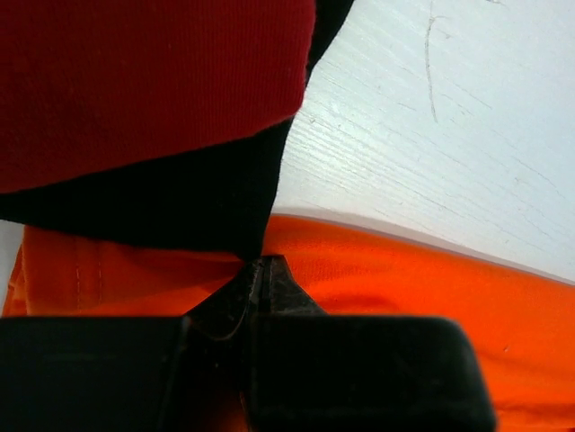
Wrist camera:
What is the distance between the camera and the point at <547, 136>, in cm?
approximately 17.0 cm

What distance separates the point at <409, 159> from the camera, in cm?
approximately 15.3 cm

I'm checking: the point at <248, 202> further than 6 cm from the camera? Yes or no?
yes

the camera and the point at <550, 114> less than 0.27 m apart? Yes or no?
yes

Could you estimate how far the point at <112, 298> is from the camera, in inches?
approximately 5.3 in

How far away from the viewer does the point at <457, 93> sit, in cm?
approximately 14.8 cm

